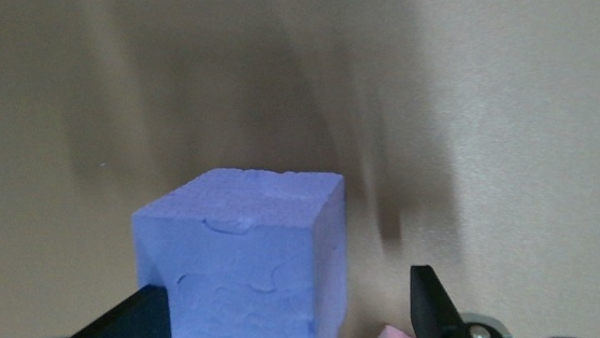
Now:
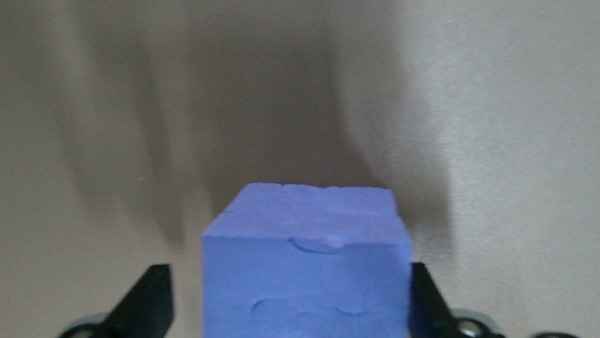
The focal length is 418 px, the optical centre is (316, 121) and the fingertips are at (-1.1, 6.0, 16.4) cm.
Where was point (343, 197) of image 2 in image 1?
[289, 182]
